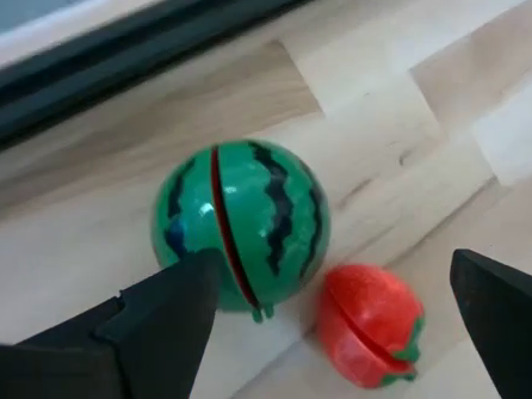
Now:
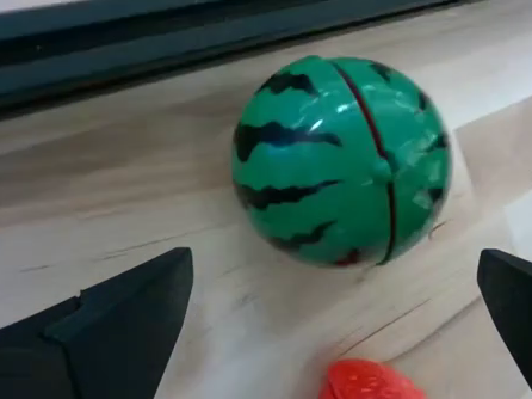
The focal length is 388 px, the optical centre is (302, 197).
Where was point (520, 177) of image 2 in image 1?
[483, 98]
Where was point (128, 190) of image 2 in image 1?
[148, 161]
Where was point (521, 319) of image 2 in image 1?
on the gripper
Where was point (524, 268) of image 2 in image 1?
on the gripper
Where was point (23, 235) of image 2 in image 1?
[83, 203]
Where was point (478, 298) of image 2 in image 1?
[459, 207]
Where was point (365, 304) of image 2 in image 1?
[352, 223]
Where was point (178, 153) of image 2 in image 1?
[179, 129]
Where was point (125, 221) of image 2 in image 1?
[151, 183]
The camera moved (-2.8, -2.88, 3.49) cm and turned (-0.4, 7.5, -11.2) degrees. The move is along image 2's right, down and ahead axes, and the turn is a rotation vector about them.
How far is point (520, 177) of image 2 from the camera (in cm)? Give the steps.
Same point in image 1: (483, 98)
Lens distortion: small
Without the rotation = (483, 98) rotated by (0.4, -7.5, 11.2) degrees = (440, 131)
Shift in x = 440 - 520 = -80 px
Pixels from centre = 440 - 302 = 138 px
Depth = (focal length * move right - pixels from centre * move ahead) / shift = (388 * (-2.8) - 138 * 3.49) / (-80) = (-1086.4 - 481.62) / (-80) = -1568.02 / (-80) = 19.6 cm
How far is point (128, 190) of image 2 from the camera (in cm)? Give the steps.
Same point in image 1: (148, 161)
Lens distortion: small
Without the rotation = (148, 161) rotated by (0.4, -7.5, 11.2) degrees = (97, 120)
Shift in y = 120 - 190 = -70 px
Pixels from centre = 120 - 197 = -77 px
Depth = (focal length * move down - pixels from centre * move ahead) / shift = (388 * (-2.88) - (-77) * 3.49) / (-70) = (-1117.44 - (-268.73)) / (-70) = -848.71 / (-70) = 12.1 cm
